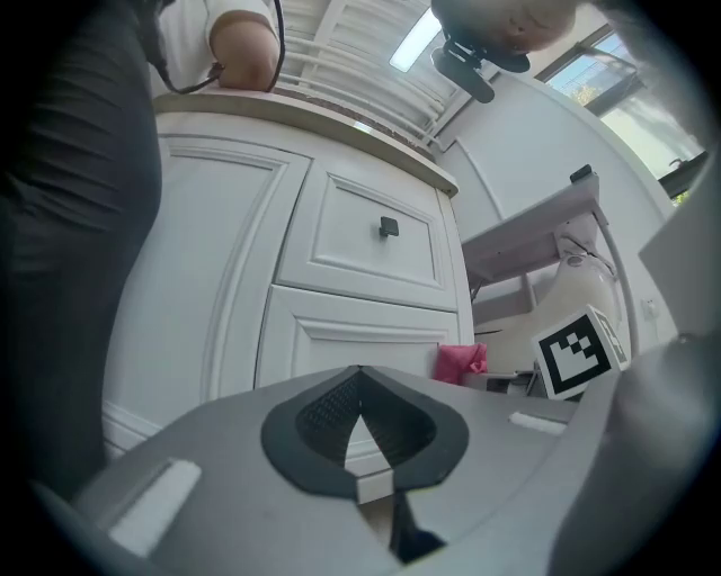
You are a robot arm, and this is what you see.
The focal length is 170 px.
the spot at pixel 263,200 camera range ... 18.6 cm
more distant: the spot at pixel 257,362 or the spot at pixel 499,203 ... the spot at pixel 499,203
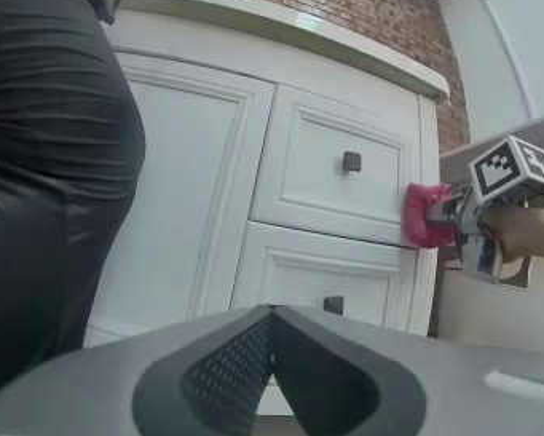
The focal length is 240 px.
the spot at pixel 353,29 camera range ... 99.1 cm
